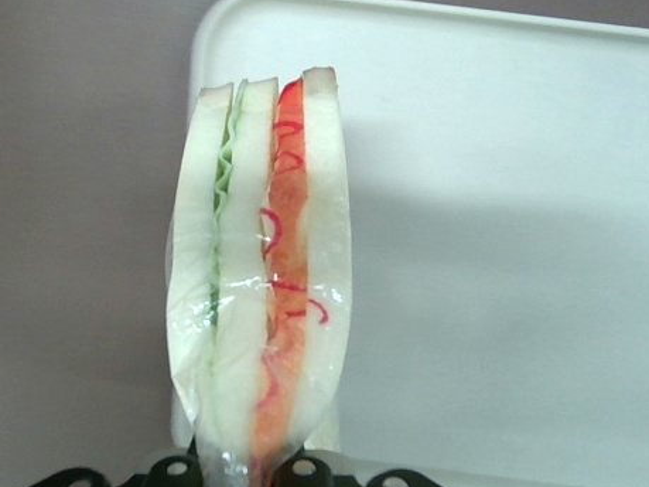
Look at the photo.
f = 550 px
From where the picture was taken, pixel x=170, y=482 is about 0.110 m away.
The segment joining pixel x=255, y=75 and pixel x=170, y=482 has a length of 0.203 m.
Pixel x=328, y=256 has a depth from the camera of 0.128 m.
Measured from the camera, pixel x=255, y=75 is 0.266 m away.
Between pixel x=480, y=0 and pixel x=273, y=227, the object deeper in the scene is pixel x=480, y=0.
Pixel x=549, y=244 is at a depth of 0.288 m.
